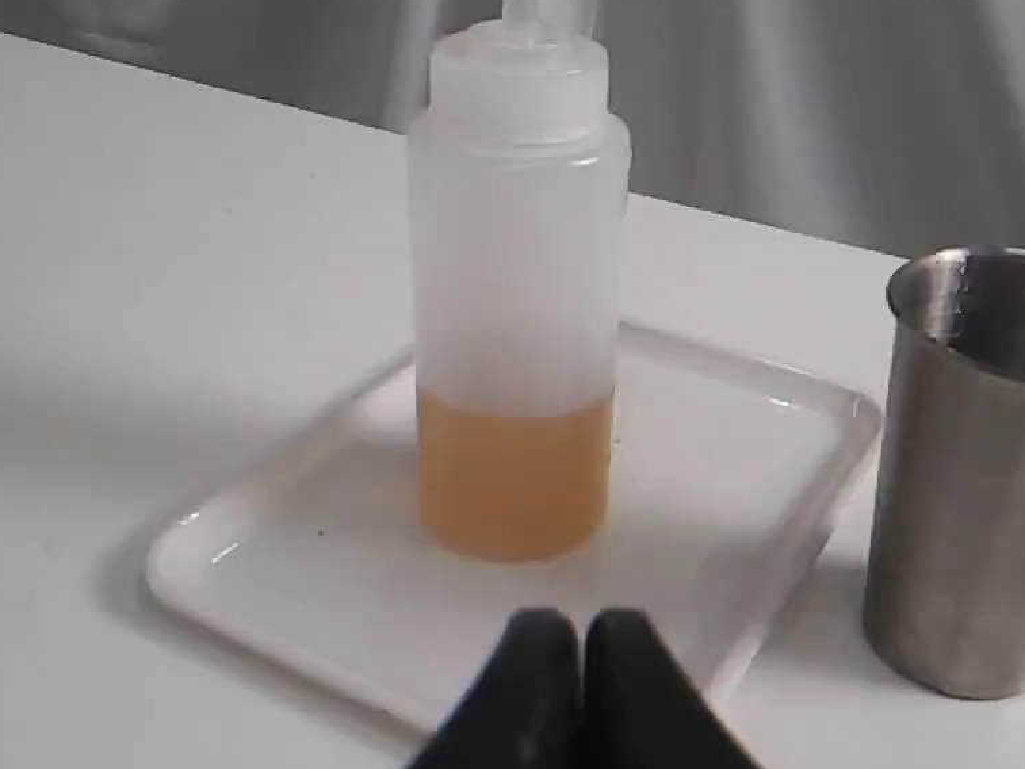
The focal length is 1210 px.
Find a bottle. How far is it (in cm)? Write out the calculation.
Pixel: (521, 150)
Edges: (413, 272), (618, 272)
Span in the image = 618 - 413 = 205 px
Actual span ~ 6.3 cm
Depth = focal length * actual span / span in the image = 1210 * 6.3 / 205 = 37.2 cm
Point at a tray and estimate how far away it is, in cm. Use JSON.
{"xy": [299, 563], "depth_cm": 40.3}
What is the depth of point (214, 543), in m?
0.410
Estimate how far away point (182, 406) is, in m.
0.484
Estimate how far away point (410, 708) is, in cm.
34.8
